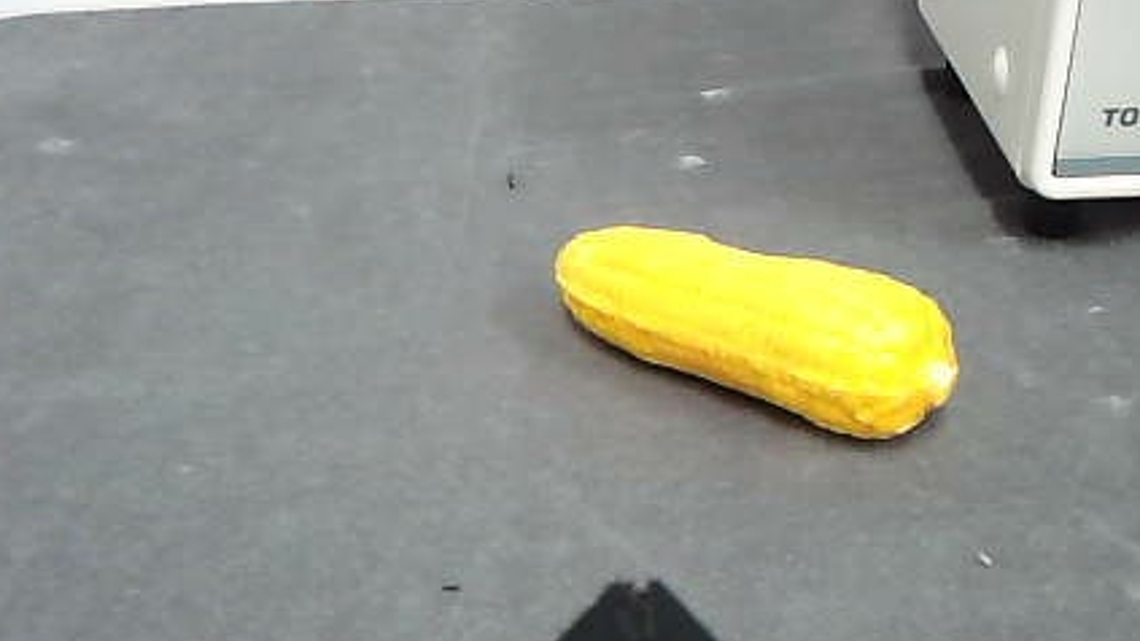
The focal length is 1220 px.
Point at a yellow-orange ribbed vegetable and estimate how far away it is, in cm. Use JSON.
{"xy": [844, 346], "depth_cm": 32.7}
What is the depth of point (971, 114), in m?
0.550
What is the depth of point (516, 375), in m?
0.387
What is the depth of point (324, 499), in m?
0.339
